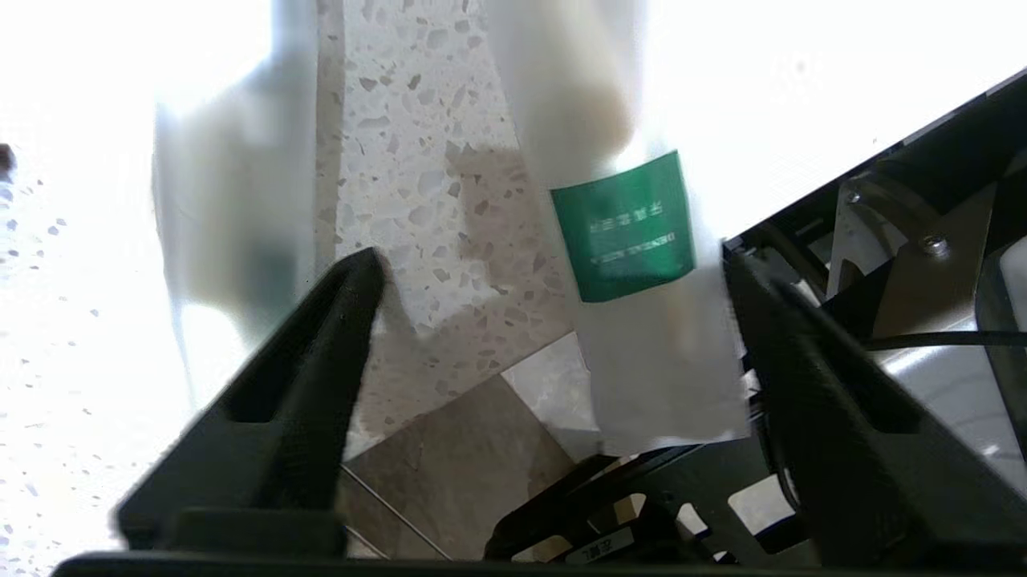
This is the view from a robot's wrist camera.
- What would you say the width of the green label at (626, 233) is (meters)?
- It's about 0.028 m across.
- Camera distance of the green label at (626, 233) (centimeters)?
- Roughly 11.2 cm.
